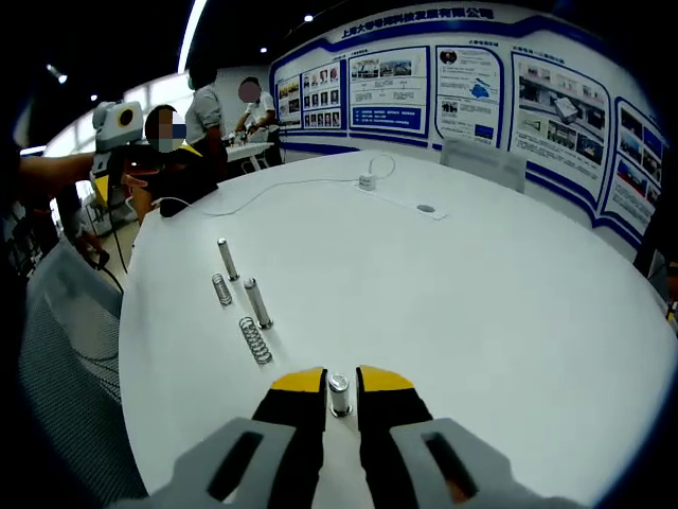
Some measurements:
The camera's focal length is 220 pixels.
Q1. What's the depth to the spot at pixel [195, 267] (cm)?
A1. 29.7 centimetres.

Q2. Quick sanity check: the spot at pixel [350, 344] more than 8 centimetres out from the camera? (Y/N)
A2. Y.

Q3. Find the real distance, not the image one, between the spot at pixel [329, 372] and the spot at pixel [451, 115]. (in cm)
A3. 226.8 centimetres.

